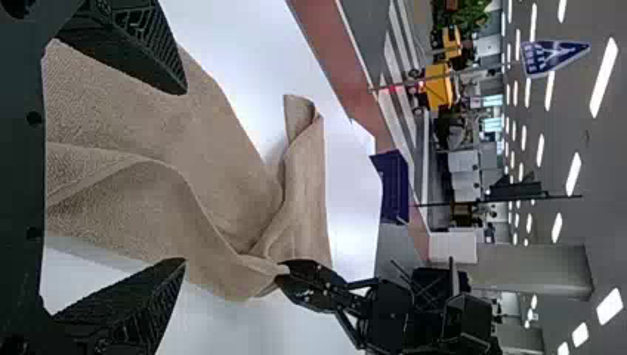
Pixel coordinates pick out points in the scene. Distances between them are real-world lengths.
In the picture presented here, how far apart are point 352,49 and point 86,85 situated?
3.425 m

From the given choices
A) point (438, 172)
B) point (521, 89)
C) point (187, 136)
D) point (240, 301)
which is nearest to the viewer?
point (187, 136)

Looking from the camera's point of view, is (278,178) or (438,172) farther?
(438,172)

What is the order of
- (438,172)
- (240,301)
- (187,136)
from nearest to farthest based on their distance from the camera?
(187,136) < (240,301) < (438,172)

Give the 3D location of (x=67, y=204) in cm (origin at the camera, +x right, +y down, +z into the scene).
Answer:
(-19.1, 2.2, 24.5)

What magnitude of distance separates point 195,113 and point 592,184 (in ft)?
20.005

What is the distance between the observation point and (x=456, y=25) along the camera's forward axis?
862.1 cm

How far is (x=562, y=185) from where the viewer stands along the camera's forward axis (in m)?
5.855

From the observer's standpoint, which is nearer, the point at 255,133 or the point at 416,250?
the point at 255,133

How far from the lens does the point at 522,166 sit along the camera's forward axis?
7.673 m

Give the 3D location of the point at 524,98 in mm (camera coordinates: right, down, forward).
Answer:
(4805, -1777, 7245)

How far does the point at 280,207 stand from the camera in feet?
1.591

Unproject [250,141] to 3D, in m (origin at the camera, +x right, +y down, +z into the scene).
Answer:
(-0.087, -0.048, 0.441)

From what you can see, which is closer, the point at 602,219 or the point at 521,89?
the point at 602,219

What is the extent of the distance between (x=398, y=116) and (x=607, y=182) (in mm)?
2941

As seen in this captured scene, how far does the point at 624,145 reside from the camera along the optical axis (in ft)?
12.646

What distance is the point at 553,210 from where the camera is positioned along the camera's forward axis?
20.238 feet

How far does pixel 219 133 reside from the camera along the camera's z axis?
40.0 cm

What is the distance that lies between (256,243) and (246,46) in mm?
280

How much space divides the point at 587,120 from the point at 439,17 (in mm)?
5324

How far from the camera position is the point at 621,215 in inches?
156.95

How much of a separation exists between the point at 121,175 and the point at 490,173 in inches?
347.79

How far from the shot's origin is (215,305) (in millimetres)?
376
